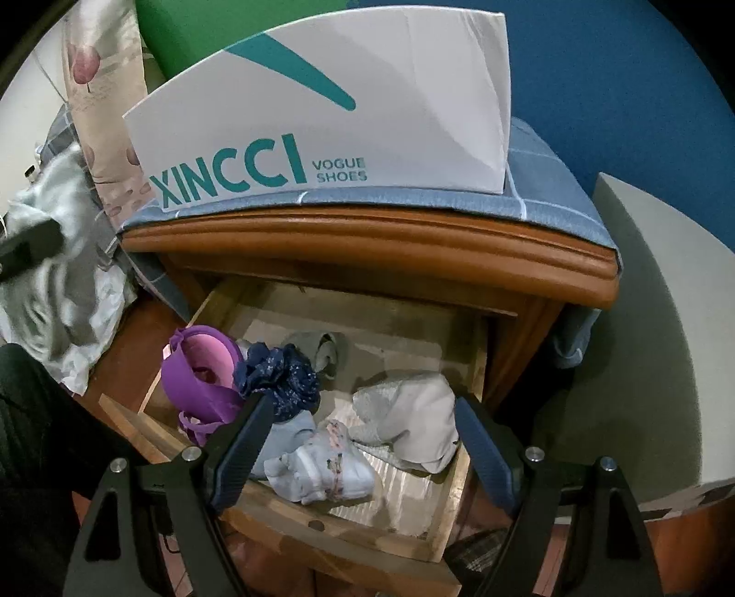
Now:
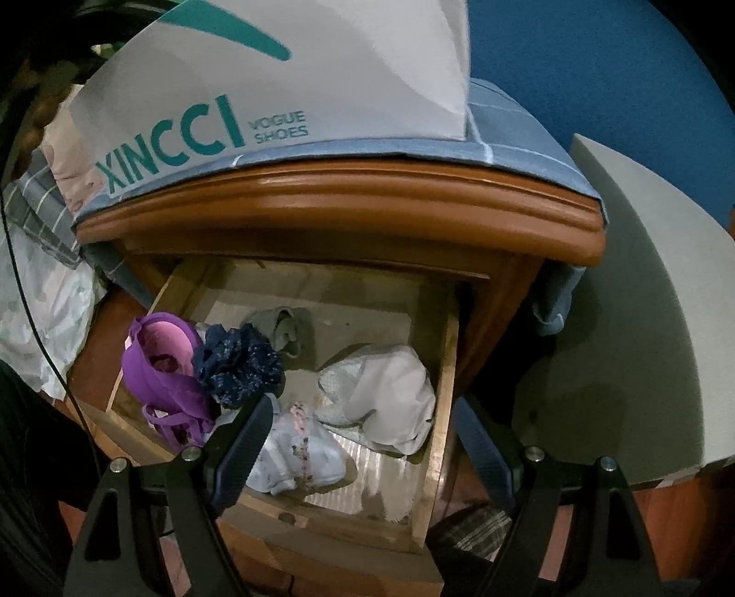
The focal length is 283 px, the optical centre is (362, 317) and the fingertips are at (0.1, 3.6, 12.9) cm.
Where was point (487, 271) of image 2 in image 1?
[514, 308]
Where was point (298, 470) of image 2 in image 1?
[330, 483]
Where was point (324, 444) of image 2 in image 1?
[355, 460]
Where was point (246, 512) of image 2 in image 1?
[278, 517]
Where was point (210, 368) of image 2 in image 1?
[252, 382]
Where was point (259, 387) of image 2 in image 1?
[297, 404]
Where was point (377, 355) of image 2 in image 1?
[412, 381]
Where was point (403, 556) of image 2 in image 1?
[421, 563]
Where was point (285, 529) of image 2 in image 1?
[314, 534]
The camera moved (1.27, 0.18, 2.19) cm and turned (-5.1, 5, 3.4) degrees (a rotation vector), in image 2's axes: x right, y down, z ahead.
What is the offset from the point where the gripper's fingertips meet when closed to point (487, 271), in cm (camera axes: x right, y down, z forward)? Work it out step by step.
Same point in image 1: (514, 308)
Lens distortion: too large to triangulate
Estimated depth ≈ 17.2 cm
Right of the camera ≈ 8.2 cm
Down from the camera ≈ -3.0 cm
Offset = (right, down, depth) − fingertips = (8.2, -3.0, 17.2) − (0.1, 3.6, 12.9) = (8.1, -6.6, 4.3) cm
If I closed now, would that point be between the fingertips? no
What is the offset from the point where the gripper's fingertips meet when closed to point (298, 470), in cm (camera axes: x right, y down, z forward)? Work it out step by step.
Same point in image 1: (330, 483)
Lens distortion: too large to triangulate
Estimated depth ≈ 20.3 cm
Right of the camera ≈ -5.2 cm
Down from the camera ≈ 12.6 cm
Offset = (right, down, depth) − fingertips = (-5.2, 12.6, 20.3) − (0.1, 3.6, 12.9) = (-5.3, 9.0, 7.4) cm
If I closed now, would that point be between the fingertips? no
